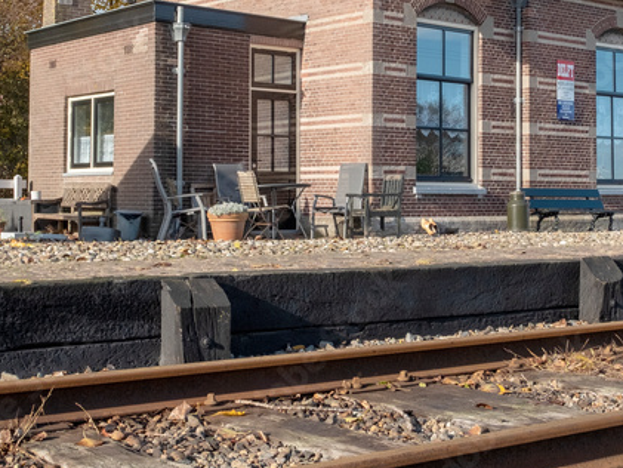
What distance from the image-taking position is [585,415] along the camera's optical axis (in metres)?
4.98

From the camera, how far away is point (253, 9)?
19.7 metres

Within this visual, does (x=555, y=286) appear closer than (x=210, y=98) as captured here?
Yes

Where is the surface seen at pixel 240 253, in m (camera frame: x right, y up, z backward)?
(-0.76, -0.21, -11.73)

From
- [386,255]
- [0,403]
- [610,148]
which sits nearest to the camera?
[0,403]

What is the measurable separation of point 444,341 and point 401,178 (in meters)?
10.4

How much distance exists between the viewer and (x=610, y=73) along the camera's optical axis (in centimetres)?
1983

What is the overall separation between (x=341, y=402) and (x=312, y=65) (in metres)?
12.8

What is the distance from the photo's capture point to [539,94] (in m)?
18.5

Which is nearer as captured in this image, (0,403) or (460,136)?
(0,403)

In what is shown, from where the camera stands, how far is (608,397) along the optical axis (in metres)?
5.75

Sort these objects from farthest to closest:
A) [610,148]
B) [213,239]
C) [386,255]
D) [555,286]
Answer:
[610,148]
[213,239]
[386,255]
[555,286]

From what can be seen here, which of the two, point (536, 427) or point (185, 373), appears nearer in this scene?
point (536, 427)

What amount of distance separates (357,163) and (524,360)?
10.4m

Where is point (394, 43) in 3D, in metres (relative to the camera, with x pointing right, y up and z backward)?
(1.33, 3.04, -17.02)

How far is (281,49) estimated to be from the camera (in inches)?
719

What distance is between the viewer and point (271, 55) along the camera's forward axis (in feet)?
59.9

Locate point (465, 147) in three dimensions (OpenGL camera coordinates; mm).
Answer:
(2605, 1464, -18020)

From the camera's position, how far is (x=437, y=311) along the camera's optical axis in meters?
8.19

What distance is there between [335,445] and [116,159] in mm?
14200

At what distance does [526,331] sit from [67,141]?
14.1 m

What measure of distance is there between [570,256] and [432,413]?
4358 millimetres

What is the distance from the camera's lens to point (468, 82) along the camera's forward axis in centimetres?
1793
